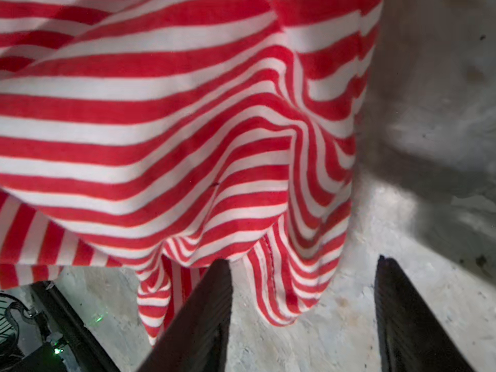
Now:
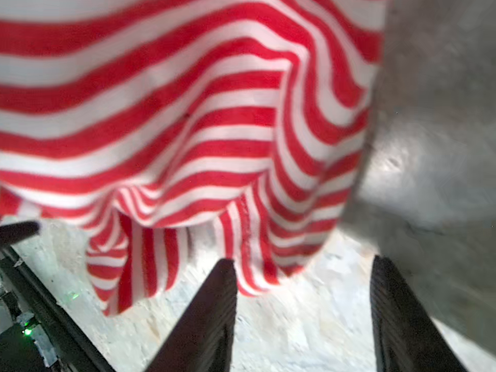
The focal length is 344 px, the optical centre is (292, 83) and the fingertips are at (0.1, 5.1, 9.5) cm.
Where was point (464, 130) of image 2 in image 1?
[404, 221]
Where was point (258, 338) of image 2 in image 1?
[261, 367]
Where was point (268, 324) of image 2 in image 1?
[269, 356]
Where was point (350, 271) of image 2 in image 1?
[332, 316]
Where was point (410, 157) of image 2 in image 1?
[369, 235]
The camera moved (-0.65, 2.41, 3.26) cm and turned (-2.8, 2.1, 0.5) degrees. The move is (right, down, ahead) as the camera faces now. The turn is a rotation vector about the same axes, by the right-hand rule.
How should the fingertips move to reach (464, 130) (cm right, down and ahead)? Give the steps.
In image 1: (404, 221)
Lens distortion: small
Without the rotation = (404, 221) rotated by (2.8, -2.1, -0.5) degrees = (389, 200)
Disparity in x = 389 - 464 = -75 px
Pixels from centre = 389 - 292 = 97 px
Depth = (focal length · move right - pixels from centre · move ahead) / disparity = (344 · (-0.65) - 97 · 3.26) / (-75) = (-223.6 - 316.22) / (-75) = -539.82 / (-75) = 7.2 cm
Right of the camera = (x - centre x) · depth / focal length = (464 - 292) · 7.2 / 344 = 3.6 cm
Down from the camera = (y - centre y) · depth / focal length = (130 - 83) · 7.2 / 344 = 1.0 cm
Offset = (right, down, depth) - fingertips = (3.6, 1.0, 7.2) - (0.1, 5.1, 9.5) = (3.5, -4.1, -2.3) cm
Between the fingers? no
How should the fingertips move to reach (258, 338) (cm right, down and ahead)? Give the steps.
In image 1: (261, 367)
Lens distortion: small
Without the rotation = (261, 367) rotated by (2.8, -2.1, -0.5) degrees = (252, 341)
Disparity in x = 252 - 258 = -6 px, too small to triangulate
Depth ≈ 13.8 cm
Right of the camera ≈ -1.4 cm
Down from the camera ≈ 9.6 cm
Offset = (right, down, depth) - fingertips = (-1.4, 9.6, 13.8) - (0.1, 5.1, 9.5) = (-1.5, 4.5, 4.3) cm
Between the fingers? no
